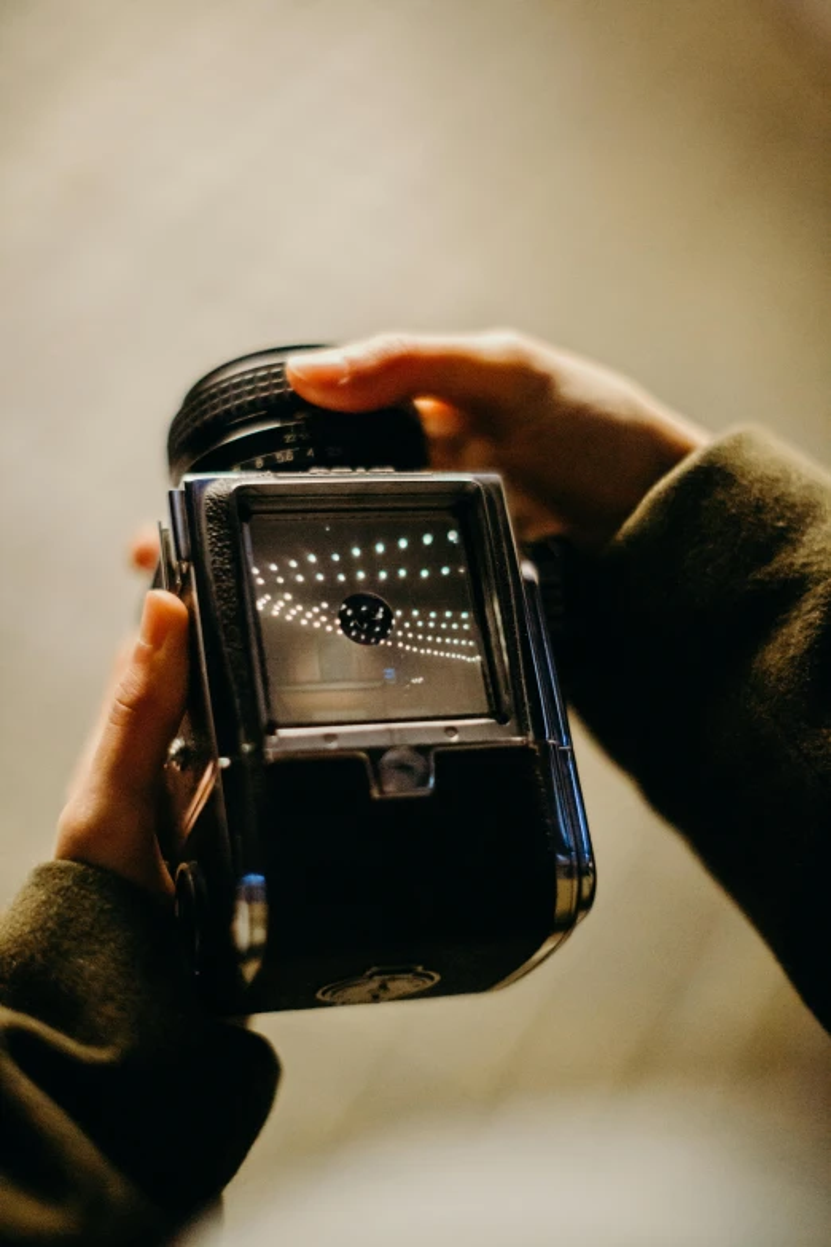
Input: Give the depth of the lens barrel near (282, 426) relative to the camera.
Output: 20.0 in.
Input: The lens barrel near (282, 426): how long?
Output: 2.8 in.
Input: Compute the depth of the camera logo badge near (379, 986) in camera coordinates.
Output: 18.5 in.
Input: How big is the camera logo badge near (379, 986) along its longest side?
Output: 1.3 in.
